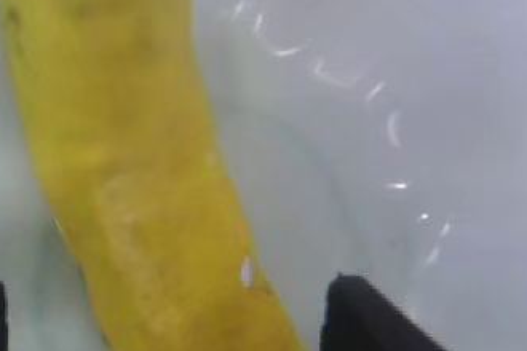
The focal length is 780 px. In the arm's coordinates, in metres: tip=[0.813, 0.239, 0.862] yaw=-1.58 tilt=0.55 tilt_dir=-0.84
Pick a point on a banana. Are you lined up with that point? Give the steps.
Banana: at (82, 114)
Going straight down, the gripper lands at: (38, 257)
Gap right in the image: about -0.002 m
Gap up in the image: about 0.033 m
Image right, in the arm's axes = (cos(yaw), sin(yaw)) = (cos(-1.58), sin(-1.58)) = (-0.009, -1.000)
Image up, in the arm's axes = (-sin(yaw), cos(yaw)) = (1.000, -0.009)
Move = gap right * image right + gap up * image up = -0.002 * (-0.009, -1.000) + 0.033 * (1.000, -0.009) = (0.033, 0.002) m
Target = tip + move = (0.813, 0.239) + (0.033, 0.002) = (0.846, 0.241) m
Length of the move = sqrt(0.033^2 + 0.002^2) = 0.033 m
Lined up (within 0.02 m)? 0.033 >= 0.02, so no
